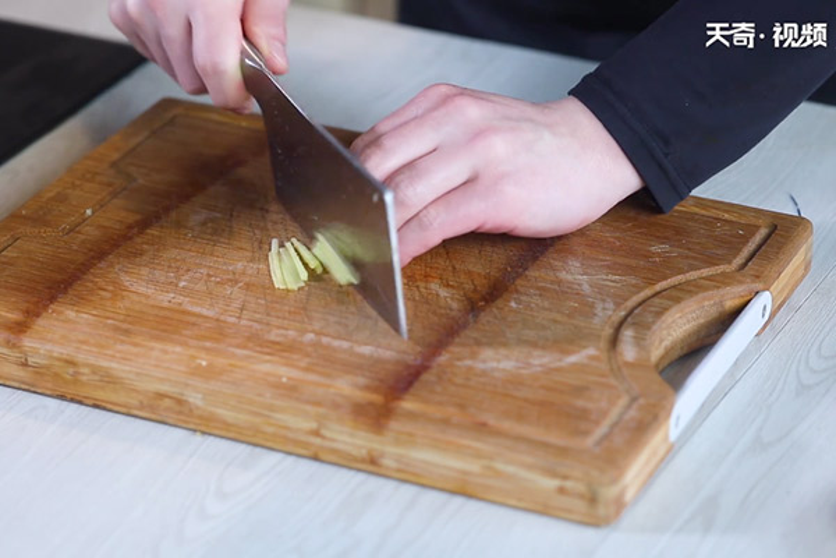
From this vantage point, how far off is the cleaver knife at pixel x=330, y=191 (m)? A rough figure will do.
0.97 metres

